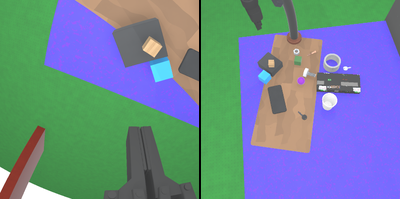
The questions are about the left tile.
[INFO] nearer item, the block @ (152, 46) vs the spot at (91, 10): block @ (152, 46)
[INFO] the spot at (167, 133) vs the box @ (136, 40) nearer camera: box @ (136, 40)
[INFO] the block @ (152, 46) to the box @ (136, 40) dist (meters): 0.04
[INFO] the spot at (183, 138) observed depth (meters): 1.50
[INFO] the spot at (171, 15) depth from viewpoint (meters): 0.30
